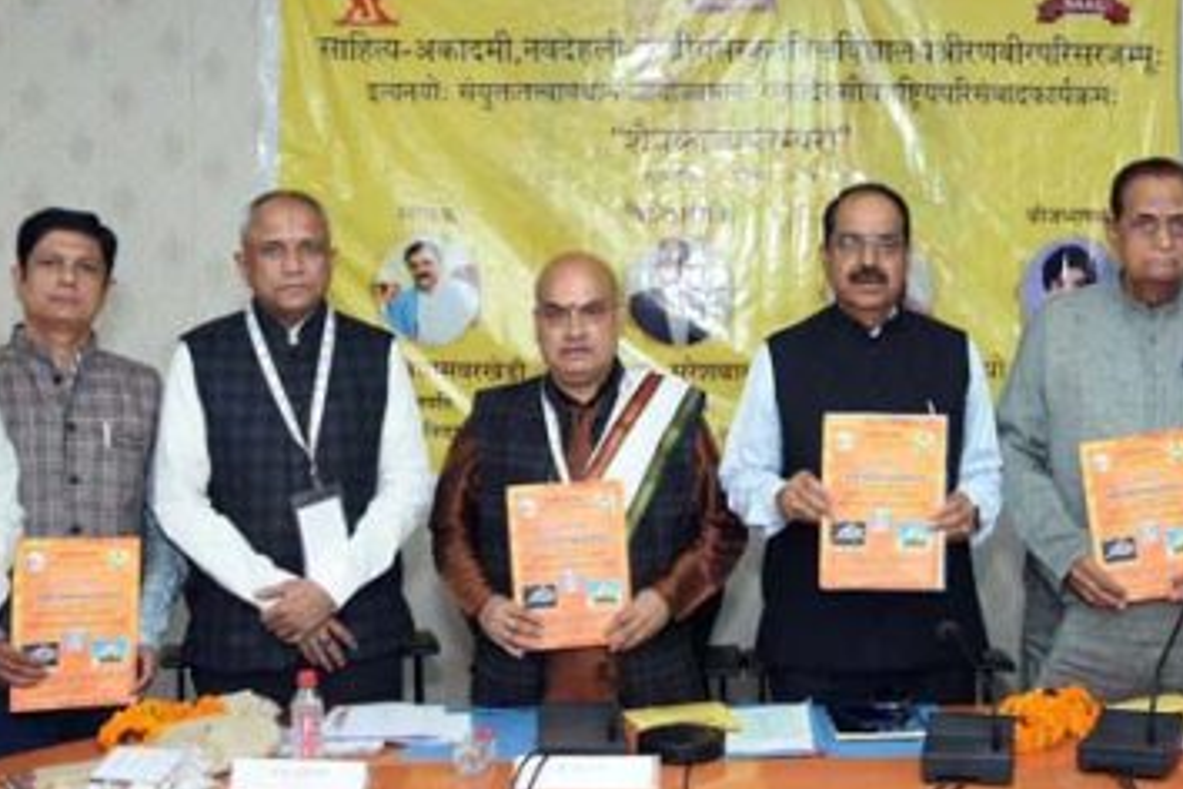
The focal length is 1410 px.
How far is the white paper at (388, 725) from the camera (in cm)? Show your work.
Endpoints: (324, 726), (471, 724)
Real span: about 28.0 cm
Apparent span = sqrt((471 - 324)^2 + (726 - 724)^2) = 147 px
Depth = focal length * real span / apparent span = 1410 * 28.0 / 147 = 268.6 cm
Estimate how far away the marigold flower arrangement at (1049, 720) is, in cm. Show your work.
Endpoints: (1011, 726), (1102, 708)
Real span: about 17.1 cm
Apparent span = sqrt((1102 - 1011)^2 + (726 - 708)^2) = 93 px
Depth = focal length * real span / apparent span = 1410 * 17.1 / 93 = 259.3 cm
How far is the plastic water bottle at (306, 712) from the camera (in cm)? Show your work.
Endpoints: (306, 667), (306, 757)
Real span: about 15.9 cm
Apparent span = 757 - 667 = 90 px
Depth = focal length * real span / apparent span = 1410 * 15.9 / 90 = 249.1 cm
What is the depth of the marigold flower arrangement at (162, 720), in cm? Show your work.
Endpoints: (101, 747), (222, 697)
Real span: about 23.7 cm
Apparent span = sqrt((222 - 101)^2 + (747 - 697)^2) = 131 px
Depth = focal length * real span / apparent span = 1410 * 23.7 / 131 = 255.1 cm
